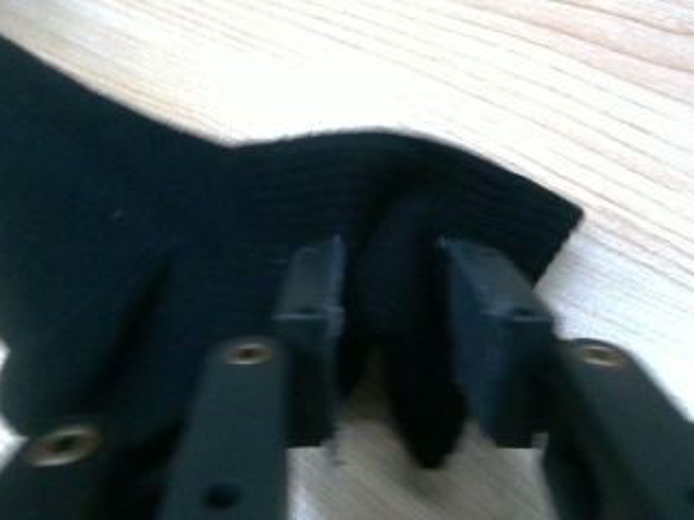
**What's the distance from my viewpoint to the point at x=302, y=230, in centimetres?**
11.5 cm

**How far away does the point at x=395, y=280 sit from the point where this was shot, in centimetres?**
10.0 cm

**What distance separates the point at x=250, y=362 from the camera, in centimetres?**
6.8 cm

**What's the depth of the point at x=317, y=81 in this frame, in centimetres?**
15.8 cm

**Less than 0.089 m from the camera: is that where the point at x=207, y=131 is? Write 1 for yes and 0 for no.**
0

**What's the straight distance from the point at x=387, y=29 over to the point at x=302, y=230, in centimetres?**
9.2 cm

